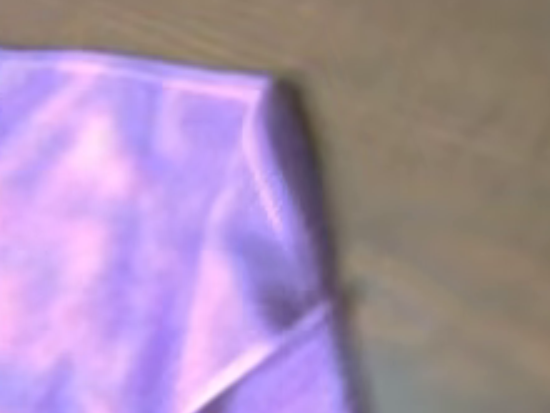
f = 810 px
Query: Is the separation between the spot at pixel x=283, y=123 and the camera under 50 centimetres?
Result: yep
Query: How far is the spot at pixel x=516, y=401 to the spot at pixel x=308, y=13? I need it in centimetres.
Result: That's roughly 16.5 centimetres.
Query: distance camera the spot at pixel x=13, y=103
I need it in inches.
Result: The spot at pixel x=13, y=103 sits about 13.8 inches away.
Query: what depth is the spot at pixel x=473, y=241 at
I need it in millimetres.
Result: The camera is 291 millimetres from the spot at pixel x=473, y=241.
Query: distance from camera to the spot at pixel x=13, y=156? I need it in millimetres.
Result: Roughly 347 millimetres.
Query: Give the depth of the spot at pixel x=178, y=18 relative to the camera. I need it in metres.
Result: Its depth is about 0.337 metres.
